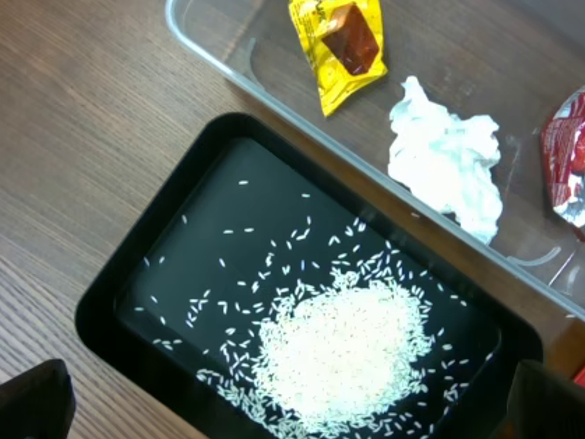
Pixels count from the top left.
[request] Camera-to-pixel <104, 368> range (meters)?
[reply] 0.339
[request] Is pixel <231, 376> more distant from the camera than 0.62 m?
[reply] No.
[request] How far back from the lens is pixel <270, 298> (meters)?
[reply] 0.333
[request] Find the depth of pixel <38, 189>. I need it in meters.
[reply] 0.337
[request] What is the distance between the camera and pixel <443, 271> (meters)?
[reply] 0.326
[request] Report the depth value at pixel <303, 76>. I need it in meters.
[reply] 0.329
